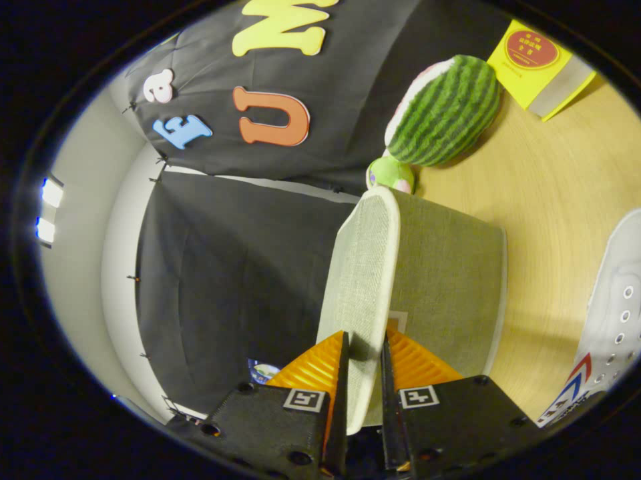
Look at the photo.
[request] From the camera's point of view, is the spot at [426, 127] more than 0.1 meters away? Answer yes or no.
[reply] Yes.
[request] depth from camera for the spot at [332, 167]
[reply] Approximately 0.846 meters.
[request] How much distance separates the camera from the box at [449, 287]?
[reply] Around 0.153 meters.
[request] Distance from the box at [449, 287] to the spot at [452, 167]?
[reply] Around 0.321 meters, point to point.
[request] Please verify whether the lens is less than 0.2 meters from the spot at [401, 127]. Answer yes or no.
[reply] No.
